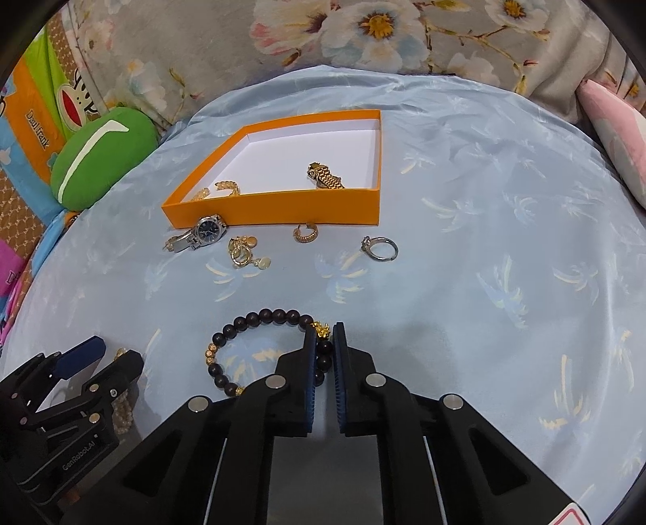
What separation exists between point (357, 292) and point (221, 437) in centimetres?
10.7

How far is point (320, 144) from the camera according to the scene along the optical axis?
0.953ft

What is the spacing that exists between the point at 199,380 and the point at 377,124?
0.35 m

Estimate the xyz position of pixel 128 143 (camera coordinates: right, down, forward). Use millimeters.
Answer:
(-505, -331, 431)

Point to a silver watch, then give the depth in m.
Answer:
[208,232], 0.197 m

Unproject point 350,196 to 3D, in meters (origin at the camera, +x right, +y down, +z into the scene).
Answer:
(0.017, -0.051, 0.165)

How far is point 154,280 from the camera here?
18.2 centimetres

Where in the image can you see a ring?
(382, 248)

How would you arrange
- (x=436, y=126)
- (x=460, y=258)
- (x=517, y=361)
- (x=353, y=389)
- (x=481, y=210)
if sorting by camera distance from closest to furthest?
(x=353, y=389)
(x=517, y=361)
(x=460, y=258)
(x=481, y=210)
(x=436, y=126)

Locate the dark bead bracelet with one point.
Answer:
(259, 319)

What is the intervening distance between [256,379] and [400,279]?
0.327 feet

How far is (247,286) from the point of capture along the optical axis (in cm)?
16.2

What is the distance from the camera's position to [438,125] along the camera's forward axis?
27.8 cm

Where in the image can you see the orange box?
[283,210]

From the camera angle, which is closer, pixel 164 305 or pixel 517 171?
pixel 164 305

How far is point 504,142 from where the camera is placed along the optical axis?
254 millimetres

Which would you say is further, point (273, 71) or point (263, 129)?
point (273, 71)

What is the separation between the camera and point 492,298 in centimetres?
12.4

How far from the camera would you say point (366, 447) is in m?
0.09

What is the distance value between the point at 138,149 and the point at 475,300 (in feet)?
2.41

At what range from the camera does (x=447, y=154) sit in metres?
0.23
